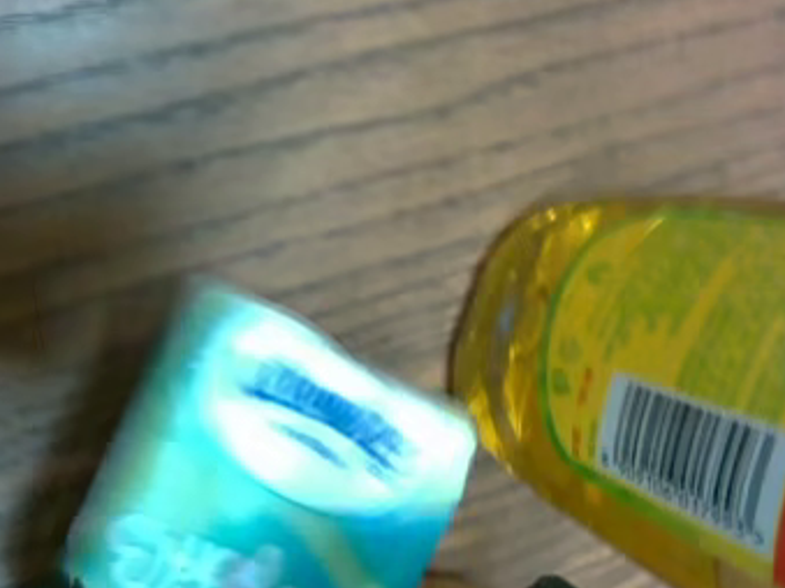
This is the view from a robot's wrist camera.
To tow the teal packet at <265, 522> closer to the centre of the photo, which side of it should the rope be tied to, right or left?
right
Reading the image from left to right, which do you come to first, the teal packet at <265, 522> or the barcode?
the teal packet
